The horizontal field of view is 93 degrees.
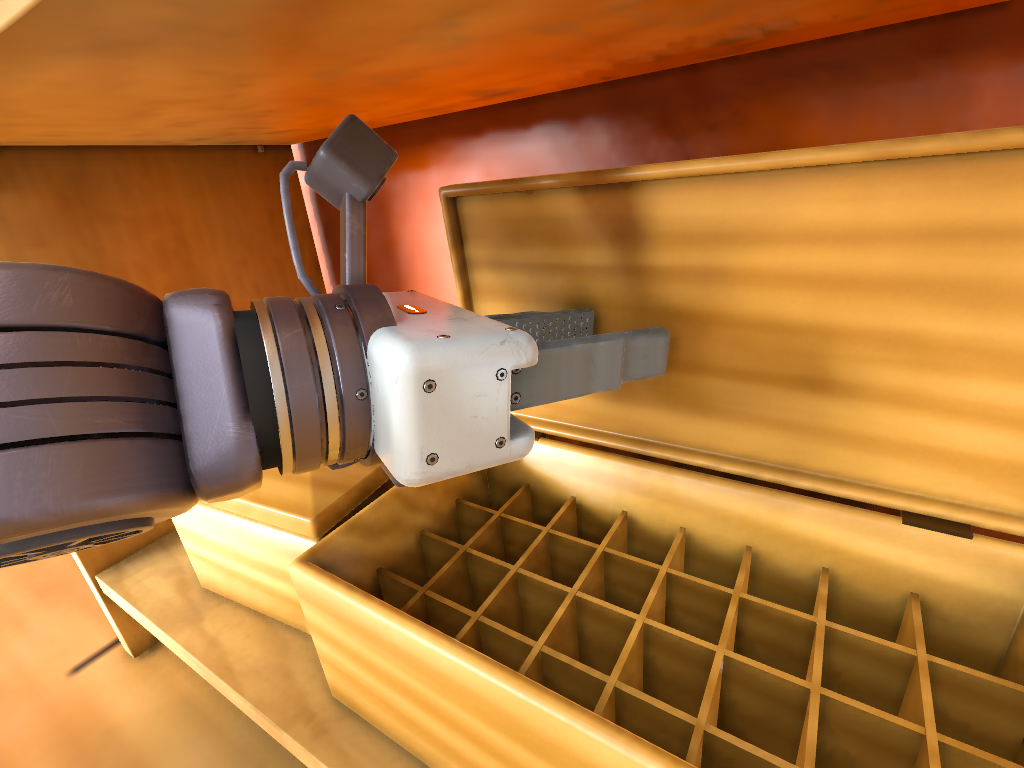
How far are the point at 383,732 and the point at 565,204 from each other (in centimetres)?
28.9

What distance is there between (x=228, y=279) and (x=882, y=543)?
0.508m

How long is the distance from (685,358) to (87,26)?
0.259 metres

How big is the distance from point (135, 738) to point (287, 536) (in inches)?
9.34

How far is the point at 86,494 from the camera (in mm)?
119

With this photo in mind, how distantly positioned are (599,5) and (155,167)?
382 millimetres

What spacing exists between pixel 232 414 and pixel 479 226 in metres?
0.191

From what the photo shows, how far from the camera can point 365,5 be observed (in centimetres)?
14.2

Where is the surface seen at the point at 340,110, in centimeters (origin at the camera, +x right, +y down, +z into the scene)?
(-10.9, -17.4, 31.2)

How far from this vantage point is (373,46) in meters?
0.183

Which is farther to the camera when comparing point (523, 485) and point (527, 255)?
point (523, 485)

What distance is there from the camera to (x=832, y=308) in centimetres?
21.5

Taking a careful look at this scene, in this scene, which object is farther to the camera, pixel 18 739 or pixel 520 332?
pixel 18 739

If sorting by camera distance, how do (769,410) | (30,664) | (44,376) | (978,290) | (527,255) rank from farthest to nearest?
(30,664)
(527,255)
(769,410)
(978,290)
(44,376)

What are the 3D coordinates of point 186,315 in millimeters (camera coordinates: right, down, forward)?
(-102, -22, 154)

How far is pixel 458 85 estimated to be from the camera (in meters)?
0.271

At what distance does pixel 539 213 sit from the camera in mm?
270

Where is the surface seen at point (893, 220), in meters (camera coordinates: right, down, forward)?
(0.148, -0.064, 0.191)

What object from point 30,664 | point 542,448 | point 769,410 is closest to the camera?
point 769,410

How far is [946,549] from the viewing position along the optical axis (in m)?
0.217

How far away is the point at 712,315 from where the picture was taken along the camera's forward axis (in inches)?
9.59

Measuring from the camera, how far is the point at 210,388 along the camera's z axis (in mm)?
150

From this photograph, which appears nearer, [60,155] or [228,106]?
[228,106]
